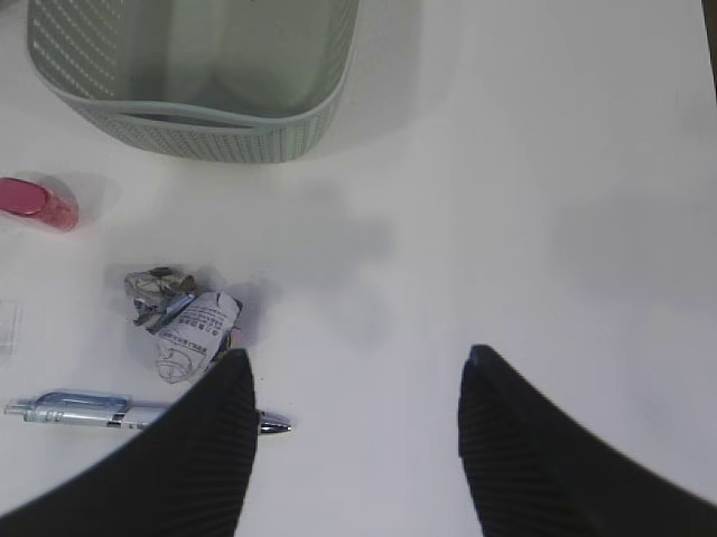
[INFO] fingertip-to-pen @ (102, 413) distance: 22.8cm
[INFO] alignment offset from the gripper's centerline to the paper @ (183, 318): left: 9.0cm, down: 8.3cm
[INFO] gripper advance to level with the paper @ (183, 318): 15.5cm
